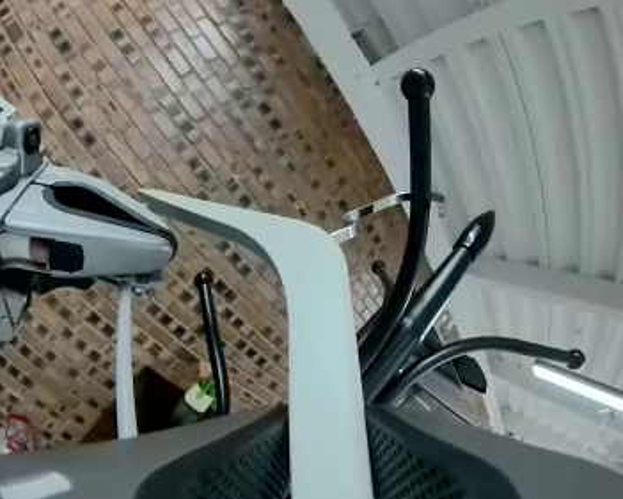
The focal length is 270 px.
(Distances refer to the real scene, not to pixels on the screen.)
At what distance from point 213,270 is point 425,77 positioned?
962 millimetres

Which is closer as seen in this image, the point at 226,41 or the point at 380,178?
the point at 226,41

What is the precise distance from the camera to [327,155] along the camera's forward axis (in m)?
1.140

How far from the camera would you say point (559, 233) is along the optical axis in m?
1.082

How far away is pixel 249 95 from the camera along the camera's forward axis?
37.76 inches

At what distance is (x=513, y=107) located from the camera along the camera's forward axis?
92.8 centimetres

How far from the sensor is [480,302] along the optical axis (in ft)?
6.164

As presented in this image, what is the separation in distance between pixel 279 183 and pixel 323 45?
0.668m

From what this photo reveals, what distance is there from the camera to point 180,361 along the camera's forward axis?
94.3 centimetres

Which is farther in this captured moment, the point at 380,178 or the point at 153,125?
the point at 380,178

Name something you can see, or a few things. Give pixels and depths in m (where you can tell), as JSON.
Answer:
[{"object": "hanger", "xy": [331, 416]}, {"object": "coat rack", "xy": [417, 167], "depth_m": 0.168}, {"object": "metal hook", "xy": [375, 208]}]

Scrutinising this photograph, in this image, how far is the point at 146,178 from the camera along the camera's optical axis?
84.1 centimetres

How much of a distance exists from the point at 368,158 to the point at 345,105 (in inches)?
10.45

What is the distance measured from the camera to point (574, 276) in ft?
3.624

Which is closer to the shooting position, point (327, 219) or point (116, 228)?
point (116, 228)

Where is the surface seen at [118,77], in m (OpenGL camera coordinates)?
(-0.658, 0.594, -0.743)

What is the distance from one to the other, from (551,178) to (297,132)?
1177mm

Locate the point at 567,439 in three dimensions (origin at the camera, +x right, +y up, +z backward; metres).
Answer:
(3.148, -2.282, -1.951)
